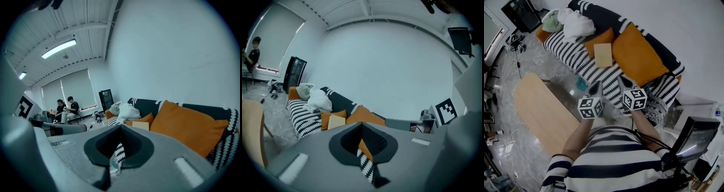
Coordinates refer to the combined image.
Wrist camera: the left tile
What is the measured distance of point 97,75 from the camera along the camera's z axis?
2.678 meters

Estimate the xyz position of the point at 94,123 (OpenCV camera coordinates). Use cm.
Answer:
(-90.7, 94.1, 177.6)

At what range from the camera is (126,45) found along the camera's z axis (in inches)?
34.25

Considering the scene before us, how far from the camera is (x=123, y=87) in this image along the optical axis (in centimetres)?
158.0

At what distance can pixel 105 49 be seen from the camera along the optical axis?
186.1 cm

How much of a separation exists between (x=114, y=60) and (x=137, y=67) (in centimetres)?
119.1

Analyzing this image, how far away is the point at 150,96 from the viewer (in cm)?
74.3

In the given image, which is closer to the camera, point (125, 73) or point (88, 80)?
point (125, 73)

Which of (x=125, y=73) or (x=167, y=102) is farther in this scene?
(x=125, y=73)

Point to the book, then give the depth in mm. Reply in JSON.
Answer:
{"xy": [140, 125], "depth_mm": 472}

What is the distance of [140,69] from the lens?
0.781 m

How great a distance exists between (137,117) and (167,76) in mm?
639

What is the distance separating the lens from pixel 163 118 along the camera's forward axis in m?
0.365

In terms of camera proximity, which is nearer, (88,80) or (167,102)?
(167,102)

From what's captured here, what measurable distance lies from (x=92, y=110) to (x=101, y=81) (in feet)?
5.068

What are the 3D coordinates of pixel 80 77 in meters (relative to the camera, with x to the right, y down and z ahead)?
(-2.134, -1.018, 2.528)

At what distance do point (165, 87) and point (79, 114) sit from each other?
339.2cm

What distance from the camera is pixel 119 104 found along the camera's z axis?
1.283 m
